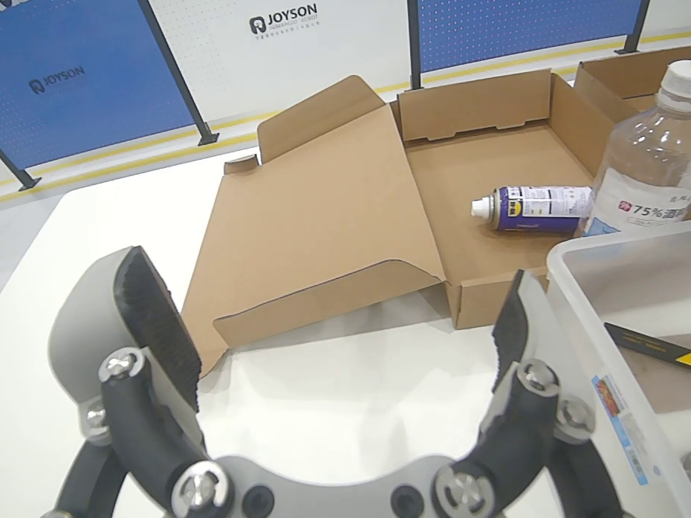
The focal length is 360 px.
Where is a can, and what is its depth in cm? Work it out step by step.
Location: (532, 206)
Edges: (531, 186), (531, 232)
Size in the image = 232 - 186 = 46 px
Actual size ≈ 4.5 cm
Distance from the camera = focal length · actual size / size in the image = 360 · 4.5 / 46 = 35.2 cm
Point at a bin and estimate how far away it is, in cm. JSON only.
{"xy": [592, 429], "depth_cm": 7.8}
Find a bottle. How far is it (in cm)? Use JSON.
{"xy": [651, 172], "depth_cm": 22.2}
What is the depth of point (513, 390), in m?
0.081
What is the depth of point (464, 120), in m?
0.485
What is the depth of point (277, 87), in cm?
234.6
